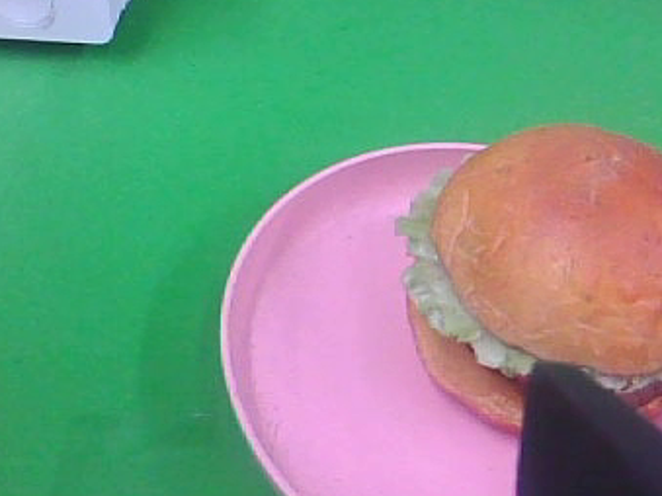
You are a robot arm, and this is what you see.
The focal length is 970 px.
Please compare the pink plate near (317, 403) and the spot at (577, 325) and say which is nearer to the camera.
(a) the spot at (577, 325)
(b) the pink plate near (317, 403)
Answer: a
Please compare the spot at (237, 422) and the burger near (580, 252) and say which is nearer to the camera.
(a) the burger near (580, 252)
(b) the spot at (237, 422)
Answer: a
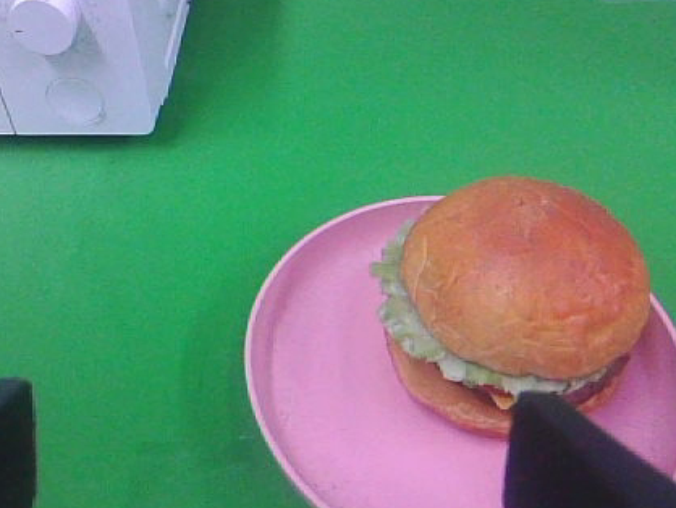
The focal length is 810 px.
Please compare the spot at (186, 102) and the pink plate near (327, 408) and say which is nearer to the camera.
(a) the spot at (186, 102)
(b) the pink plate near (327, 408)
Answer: b
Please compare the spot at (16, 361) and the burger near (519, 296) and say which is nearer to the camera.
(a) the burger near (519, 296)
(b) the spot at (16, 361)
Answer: a
